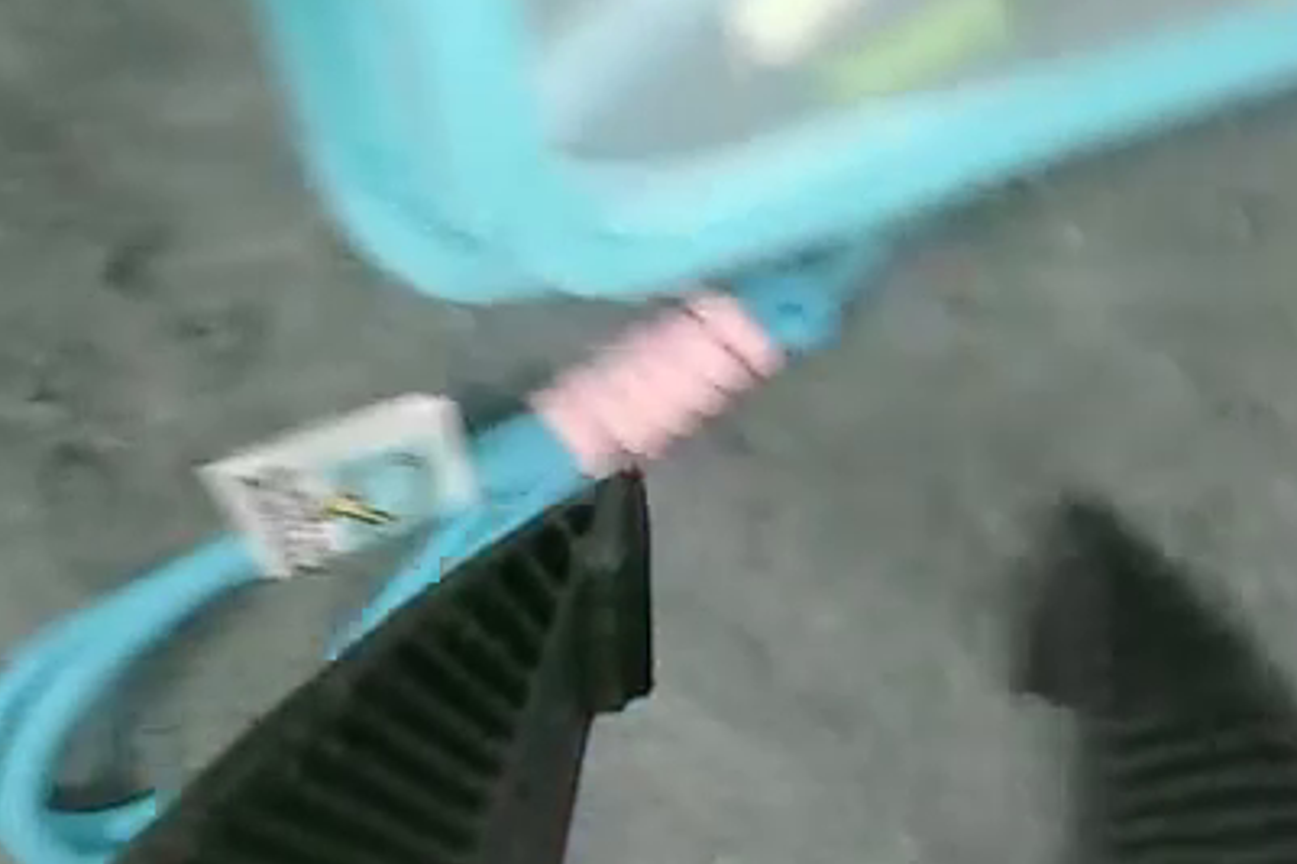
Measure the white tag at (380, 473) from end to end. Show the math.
Physical size: about 3.4 cm
Opposite edges: (233, 526), (468, 442)
Size in pixels = sqrt((468 - 233)^2 + (526 - 442)^2) = 250 px
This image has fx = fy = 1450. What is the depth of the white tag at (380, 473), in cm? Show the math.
Distance = focal length * physical size / size in pixels = 1450 * 3.4 / 250 = 19.7 cm
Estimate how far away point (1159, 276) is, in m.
0.235
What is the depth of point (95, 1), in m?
0.200
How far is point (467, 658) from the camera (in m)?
0.107
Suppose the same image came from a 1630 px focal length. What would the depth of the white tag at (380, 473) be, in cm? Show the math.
Distance = focal length * physical size / size in pixels = 1630 * 3.4 / 250 = 22.2 cm
